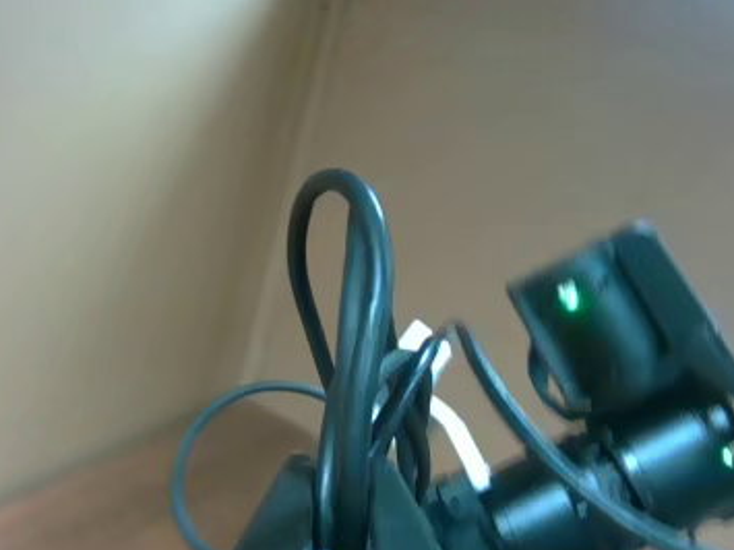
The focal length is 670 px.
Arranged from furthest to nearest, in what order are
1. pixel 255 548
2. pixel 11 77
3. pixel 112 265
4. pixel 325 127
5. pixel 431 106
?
pixel 325 127, pixel 431 106, pixel 112 265, pixel 11 77, pixel 255 548

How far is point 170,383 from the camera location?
94.5cm

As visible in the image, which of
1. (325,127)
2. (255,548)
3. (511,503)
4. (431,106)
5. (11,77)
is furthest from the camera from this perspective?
(325,127)

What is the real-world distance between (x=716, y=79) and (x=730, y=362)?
607 mm

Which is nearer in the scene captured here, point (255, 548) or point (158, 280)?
point (255, 548)

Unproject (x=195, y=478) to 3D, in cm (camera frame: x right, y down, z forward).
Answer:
(-22.5, 26.6, 87.7)

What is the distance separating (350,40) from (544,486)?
0.806 m

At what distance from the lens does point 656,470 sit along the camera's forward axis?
27.7 centimetres

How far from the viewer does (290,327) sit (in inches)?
41.83

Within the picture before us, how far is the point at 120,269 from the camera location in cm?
79.2

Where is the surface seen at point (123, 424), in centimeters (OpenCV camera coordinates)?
(-32.5, 19.9, 88.6)

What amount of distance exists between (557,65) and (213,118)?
0.438 metres

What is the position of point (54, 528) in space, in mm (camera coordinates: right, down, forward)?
(-340, 275, 723)

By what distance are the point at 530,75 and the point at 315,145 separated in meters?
0.330

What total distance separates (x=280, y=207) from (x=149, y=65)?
1.148 feet

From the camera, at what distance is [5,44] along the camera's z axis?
0.581 meters

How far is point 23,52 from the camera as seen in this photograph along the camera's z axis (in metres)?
0.599

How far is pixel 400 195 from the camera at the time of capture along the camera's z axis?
95.1 centimetres

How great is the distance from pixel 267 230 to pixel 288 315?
139mm

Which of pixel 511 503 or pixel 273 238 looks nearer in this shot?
pixel 511 503

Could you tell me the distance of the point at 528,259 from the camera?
88.3cm

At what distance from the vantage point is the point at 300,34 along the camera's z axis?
93.9 cm

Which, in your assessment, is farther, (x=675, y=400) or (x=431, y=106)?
(x=431, y=106)
